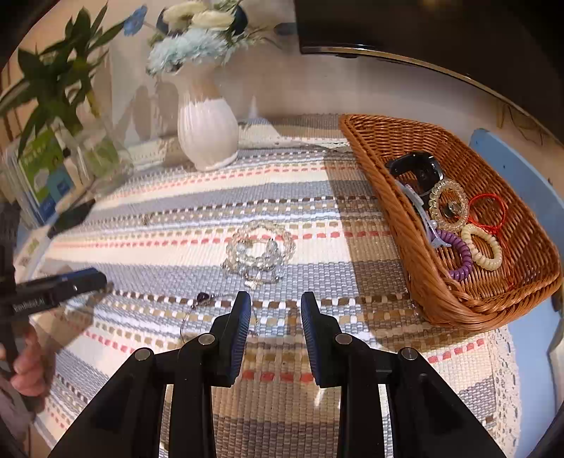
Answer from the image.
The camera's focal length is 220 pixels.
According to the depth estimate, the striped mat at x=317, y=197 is 238 mm from the camera.
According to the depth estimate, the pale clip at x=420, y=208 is 148 mm from the camera.
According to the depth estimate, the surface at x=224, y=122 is 271 mm from the camera.
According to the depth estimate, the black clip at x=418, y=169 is 186 mm from the camera.
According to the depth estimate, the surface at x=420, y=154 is 175 mm from the camera.
